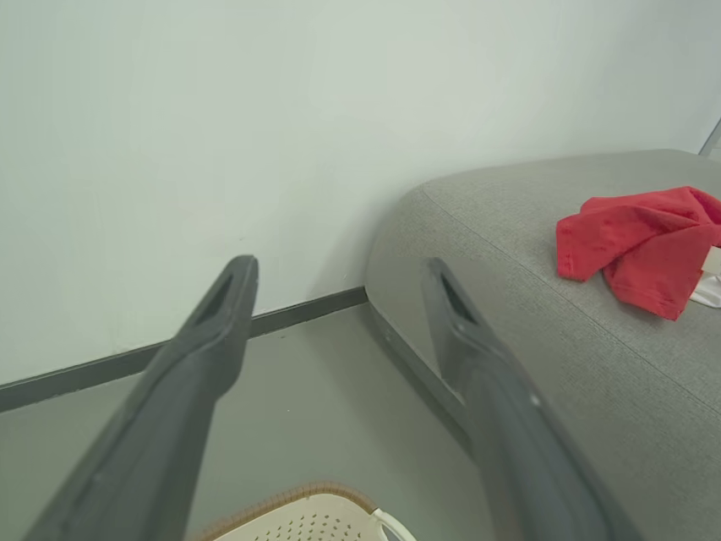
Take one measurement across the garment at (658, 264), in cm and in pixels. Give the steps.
Actual size ≈ 13.5 cm
Opposite edges: (649, 192), (665, 317)
Size in pixels = √((665 − 649)² + (317 − 192)²) = 126 px
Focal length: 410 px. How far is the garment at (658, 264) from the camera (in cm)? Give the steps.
Distance from the camera = focal length × actual size ÷ size in pixels = 410 × 13.5 ÷ 126 = 43.9 cm
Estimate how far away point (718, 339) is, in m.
0.411
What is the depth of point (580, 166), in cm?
76.6
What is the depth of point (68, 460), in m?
0.523
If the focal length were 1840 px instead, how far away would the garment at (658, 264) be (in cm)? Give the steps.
Distance from the camera = focal length × actual size ÷ size in pixels = 1840 × 13.5 ÷ 126 = 197.1 cm
